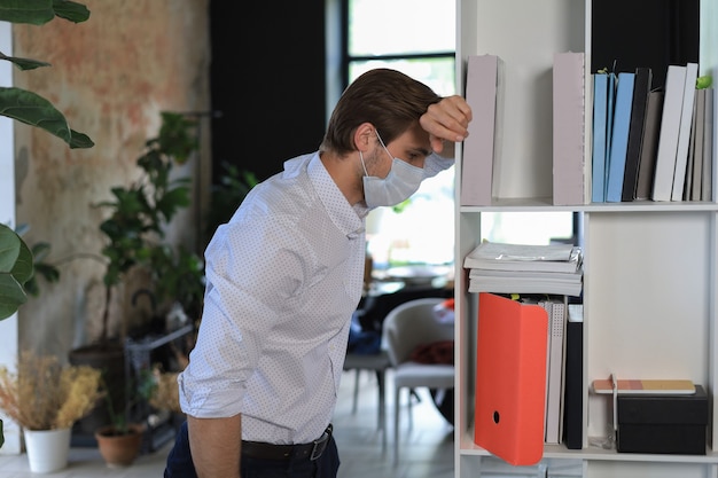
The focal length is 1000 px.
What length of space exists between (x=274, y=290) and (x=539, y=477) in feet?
3.19

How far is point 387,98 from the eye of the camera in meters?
2.04

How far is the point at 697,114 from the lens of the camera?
89.4 inches

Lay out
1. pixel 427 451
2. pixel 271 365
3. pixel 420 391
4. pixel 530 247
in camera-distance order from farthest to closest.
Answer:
pixel 420 391, pixel 427 451, pixel 530 247, pixel 271 365

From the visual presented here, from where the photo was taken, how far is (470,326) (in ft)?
8.36

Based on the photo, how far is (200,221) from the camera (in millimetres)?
7848

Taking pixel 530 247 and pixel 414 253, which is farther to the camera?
pixel 414 253

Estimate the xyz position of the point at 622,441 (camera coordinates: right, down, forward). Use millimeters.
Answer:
(609, 470, 2322)

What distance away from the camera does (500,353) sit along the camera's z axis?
2.20m

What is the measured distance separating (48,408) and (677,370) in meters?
3.60

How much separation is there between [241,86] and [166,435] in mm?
3443

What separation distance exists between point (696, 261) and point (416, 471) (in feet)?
9.71

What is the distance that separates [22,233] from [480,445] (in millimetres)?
3502

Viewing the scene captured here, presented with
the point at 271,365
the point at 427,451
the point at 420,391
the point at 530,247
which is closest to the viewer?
the point at 271,365

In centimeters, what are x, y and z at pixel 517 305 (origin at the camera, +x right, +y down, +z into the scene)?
(33, 14, 212)

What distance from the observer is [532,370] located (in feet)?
7.04

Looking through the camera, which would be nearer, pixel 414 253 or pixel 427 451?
pixel 427 451

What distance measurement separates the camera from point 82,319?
19.9 ft

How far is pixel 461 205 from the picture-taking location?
2.27 m

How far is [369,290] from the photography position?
22.0 feet

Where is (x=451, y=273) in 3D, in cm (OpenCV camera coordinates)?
(68, 26, 744)

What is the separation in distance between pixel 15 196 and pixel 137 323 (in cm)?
181

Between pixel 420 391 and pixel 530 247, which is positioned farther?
pixel 420 391
